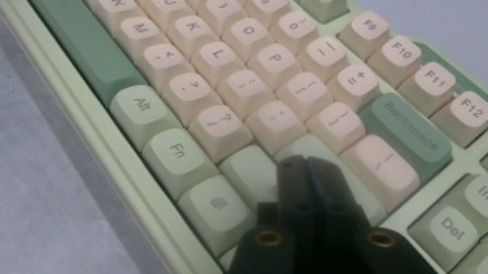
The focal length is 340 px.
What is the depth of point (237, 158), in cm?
11.2
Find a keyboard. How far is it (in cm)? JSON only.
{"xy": [209, 82], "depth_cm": 13.2}
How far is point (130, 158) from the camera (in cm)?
11.5
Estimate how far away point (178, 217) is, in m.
0.107
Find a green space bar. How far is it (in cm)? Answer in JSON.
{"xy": [103, 64], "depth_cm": 12.5}
